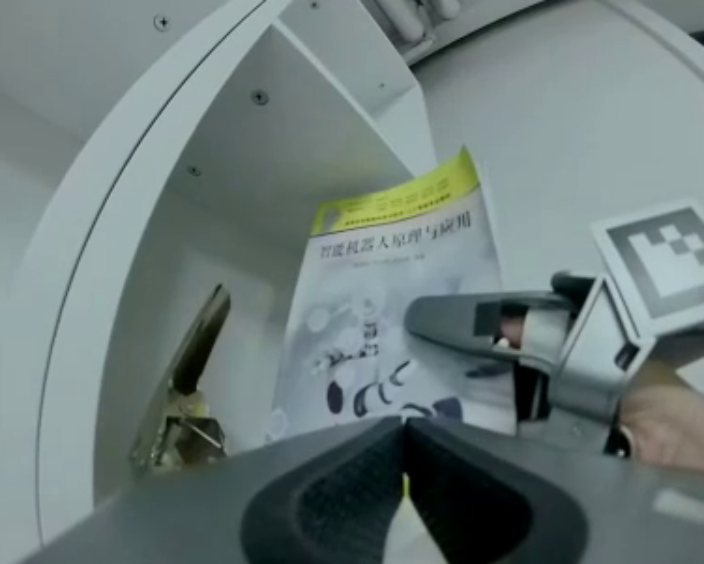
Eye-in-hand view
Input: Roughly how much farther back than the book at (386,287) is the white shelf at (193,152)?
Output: I'd say 0.05 m.
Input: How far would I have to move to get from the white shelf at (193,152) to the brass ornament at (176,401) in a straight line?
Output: The distance is about 0.24 m.
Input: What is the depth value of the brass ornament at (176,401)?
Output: I'd estimate 0.15 m.
